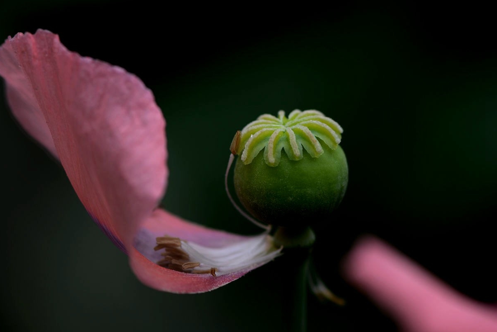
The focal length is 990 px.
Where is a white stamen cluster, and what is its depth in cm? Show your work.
Pixel: (216, 255)
Opposite edges: (154, 249), (279, 252)
Size in pixels = √((279 - 154)² + (252 - 249)²) = 125 px
Physical size ≈ 2.2 cm
Distance from the camera = focal length · physical size / size in pixels = 990 · 2.2 / 125 = 17.4 cm
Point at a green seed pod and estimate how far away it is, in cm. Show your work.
Pixel: (291, 170)
Opposite edges: (271, 224), (310, 111)
Size in pixels = √((310 - 271)² + (224 - 111)²) = 120 px
Physical size ≈ 1.9 cm
Distance from the camera = focal length · physical size / size in pixels = 990 · 1.9 / 120 = 15.7 cm
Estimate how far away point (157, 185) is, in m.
0.13
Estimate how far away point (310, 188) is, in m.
0.15
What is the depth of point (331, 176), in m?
0.15
